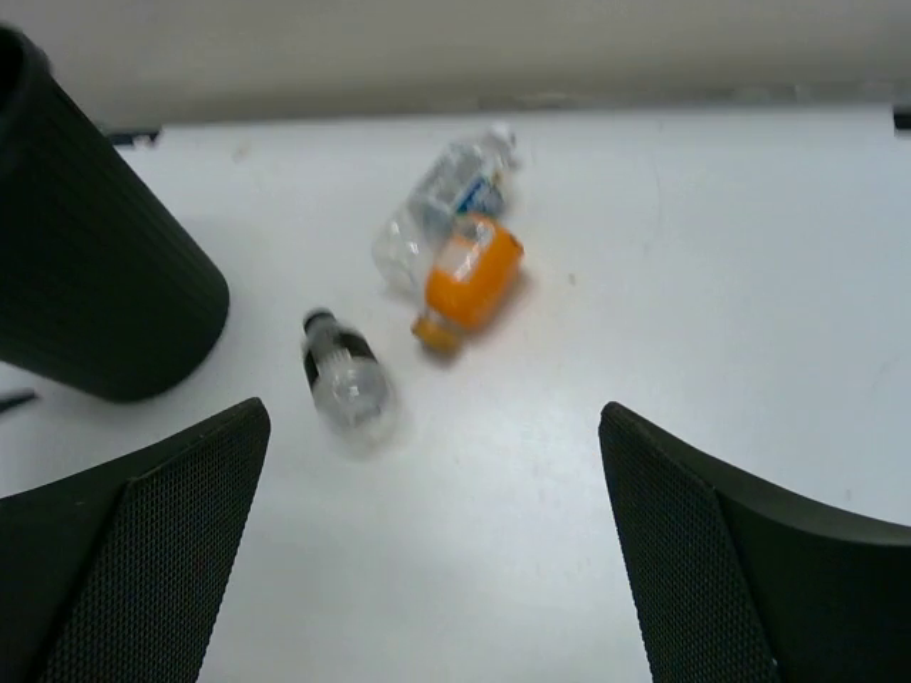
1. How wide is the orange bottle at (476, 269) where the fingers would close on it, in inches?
about 2.6 in
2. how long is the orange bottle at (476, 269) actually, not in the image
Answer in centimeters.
about 12.0 cm
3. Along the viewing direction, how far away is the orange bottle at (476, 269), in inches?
about 18.5 in
